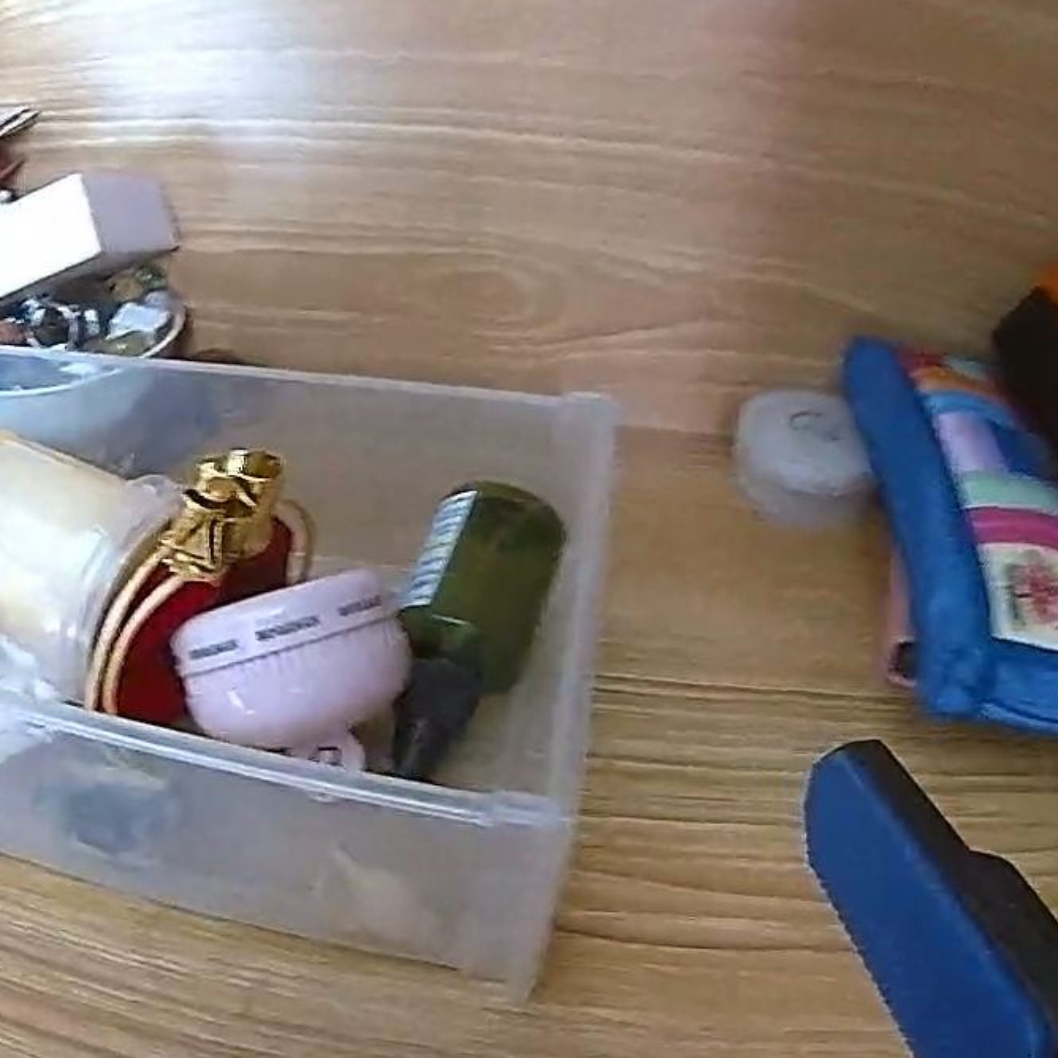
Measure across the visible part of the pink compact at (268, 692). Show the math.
Real span: about 5.9 cm
Endpoints: (189, 715), (409, 652)
Apparent span = sqrt((409 - 189)^2 + (715 - 652)^2) = 229 px
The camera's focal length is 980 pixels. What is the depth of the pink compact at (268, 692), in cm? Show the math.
Distance from the camera = focal length * real span / apparent span = 980 * 5.9 / 229 = 25.2 cm
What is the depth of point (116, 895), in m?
0.234
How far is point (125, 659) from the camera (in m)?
0.238
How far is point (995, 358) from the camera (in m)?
0.342
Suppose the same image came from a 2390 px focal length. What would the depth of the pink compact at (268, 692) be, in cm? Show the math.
Distance from the camera = focal length * real span / apparent span = 2390 * 5.9 / 229 = 61.6 cm
